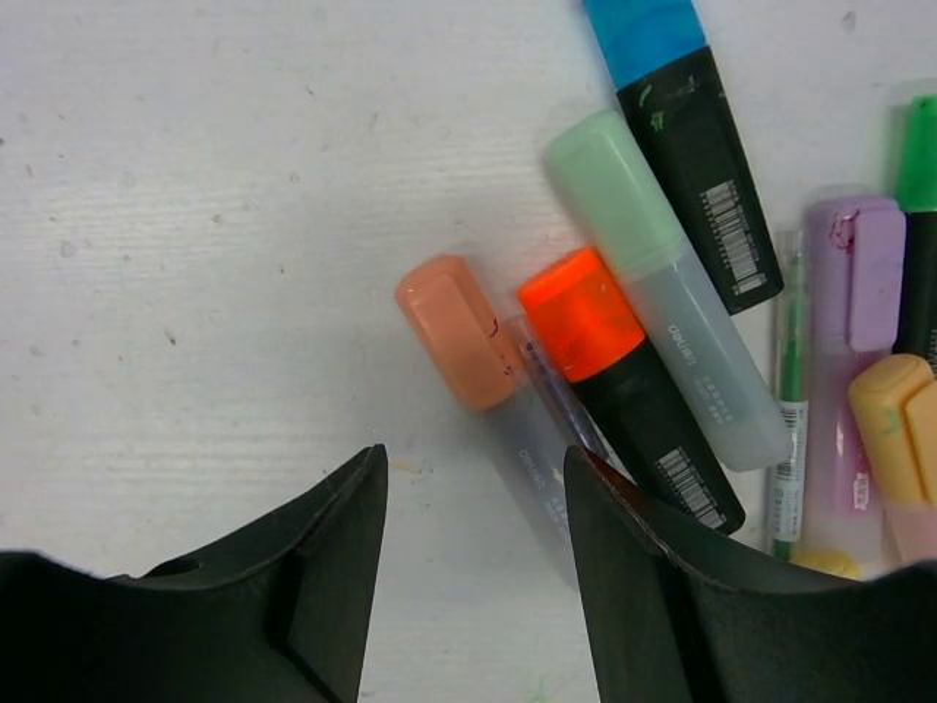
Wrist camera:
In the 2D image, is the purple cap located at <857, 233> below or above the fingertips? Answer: Above.
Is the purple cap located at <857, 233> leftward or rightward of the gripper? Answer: right
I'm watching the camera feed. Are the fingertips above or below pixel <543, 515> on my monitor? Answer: Above.
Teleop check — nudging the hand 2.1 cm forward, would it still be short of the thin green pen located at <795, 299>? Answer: Yes.
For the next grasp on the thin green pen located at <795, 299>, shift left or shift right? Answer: right
